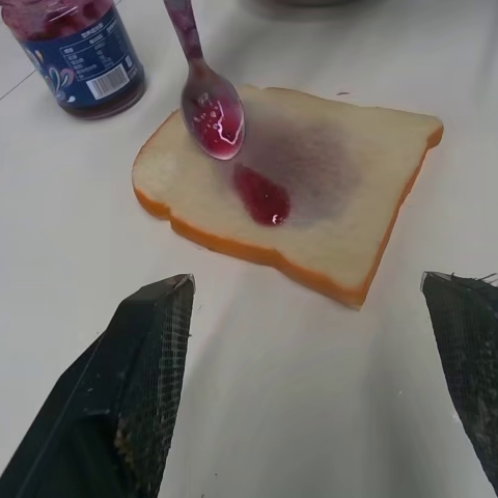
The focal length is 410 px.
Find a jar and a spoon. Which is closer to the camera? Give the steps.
Jar: at (74, 40), depth ≈ 21.0 cm
Spoon: at (212, 109), depth ≈ 18.7 cm
Comparison: 18.7 < 21.0
Closer: spoon
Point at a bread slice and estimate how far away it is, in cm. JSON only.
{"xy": [346, 161], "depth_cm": 18.8}
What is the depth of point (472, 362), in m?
0.081
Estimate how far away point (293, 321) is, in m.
0.160
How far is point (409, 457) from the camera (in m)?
0.128
